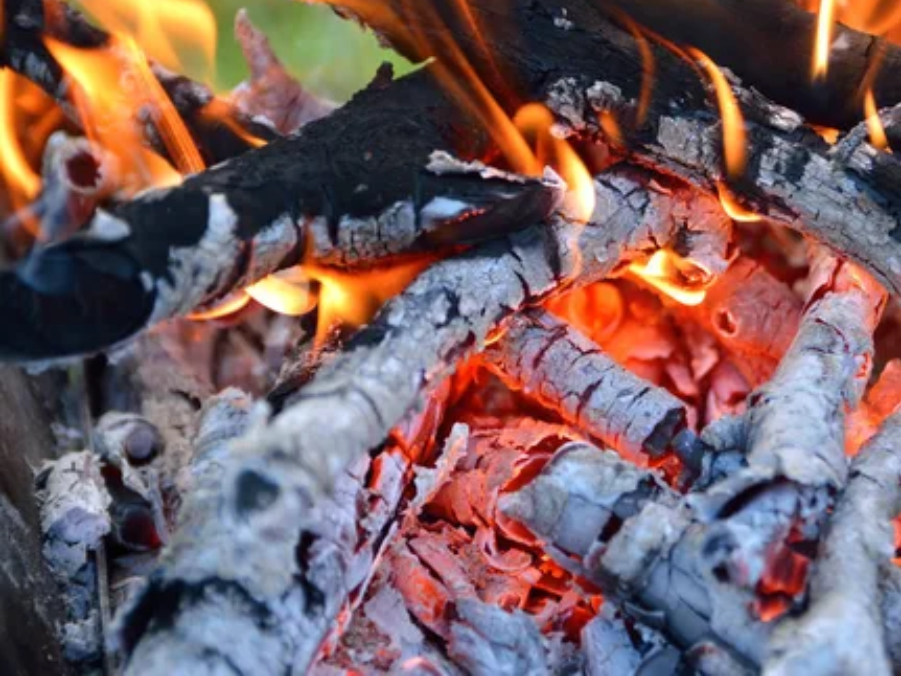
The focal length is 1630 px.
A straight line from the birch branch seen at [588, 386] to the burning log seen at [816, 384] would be 10.6 cm long.
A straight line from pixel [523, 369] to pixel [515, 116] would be 11.7 cm long.
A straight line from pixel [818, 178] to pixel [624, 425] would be 13.3 cm long.
